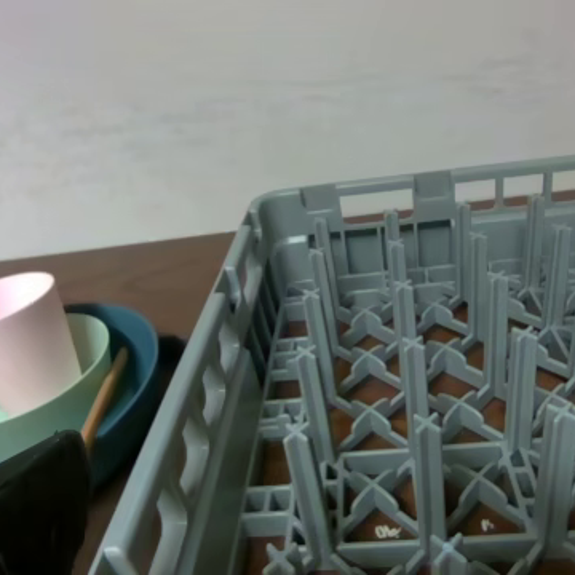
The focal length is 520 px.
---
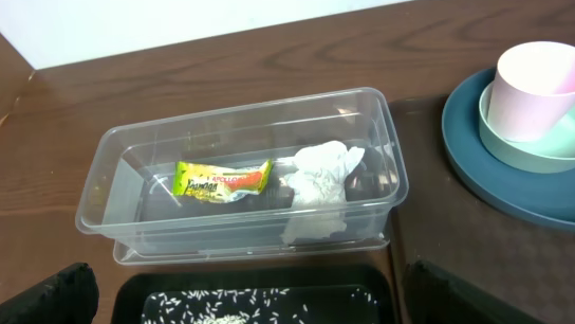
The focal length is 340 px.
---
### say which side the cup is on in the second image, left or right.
right

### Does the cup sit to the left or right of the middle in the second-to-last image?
left

